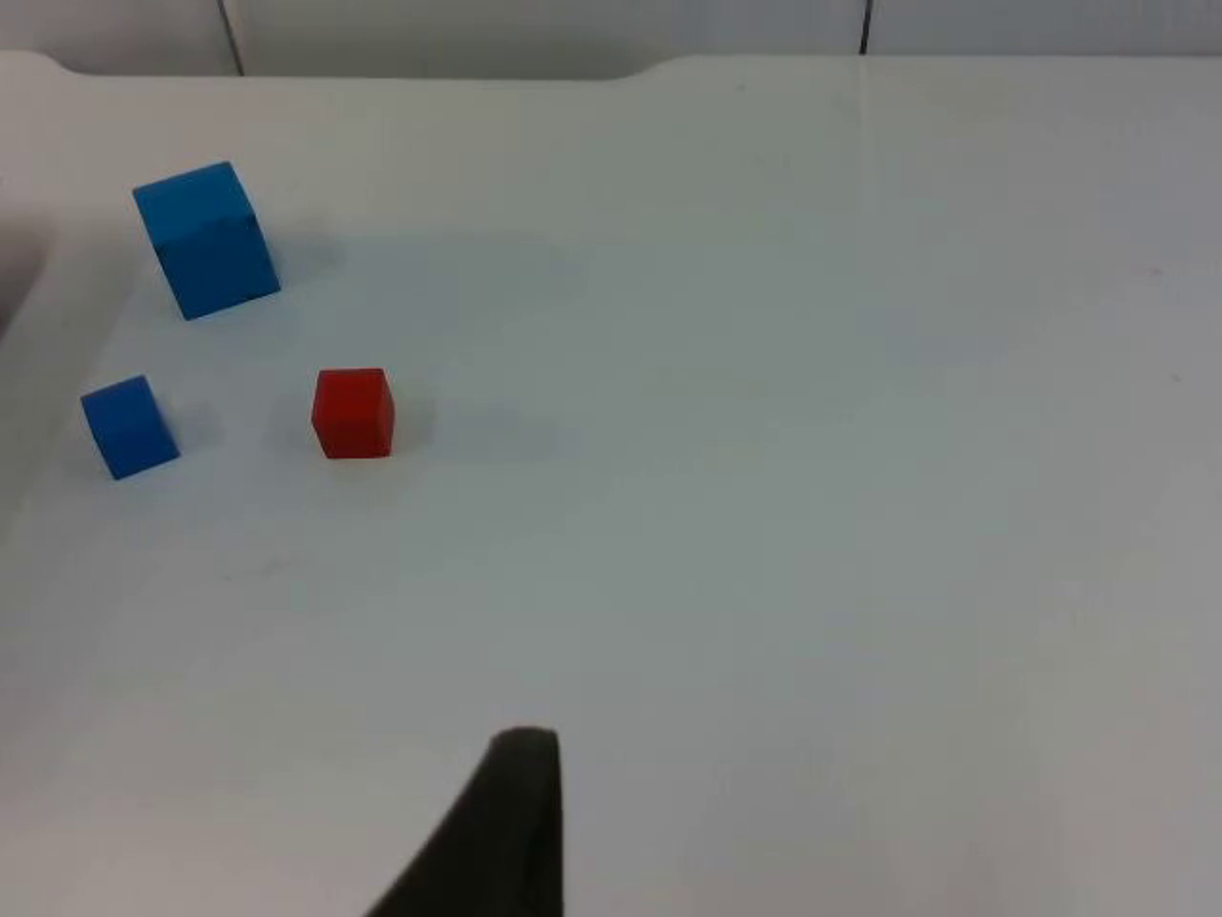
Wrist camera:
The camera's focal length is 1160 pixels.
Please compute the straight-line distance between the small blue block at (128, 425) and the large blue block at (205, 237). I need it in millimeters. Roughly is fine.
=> 109 millimetres
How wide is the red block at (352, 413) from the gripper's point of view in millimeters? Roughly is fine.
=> 37 millimetres
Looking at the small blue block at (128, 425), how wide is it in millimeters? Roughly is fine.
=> 29 millimetres
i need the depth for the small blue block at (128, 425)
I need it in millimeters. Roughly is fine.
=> 506 millimetres
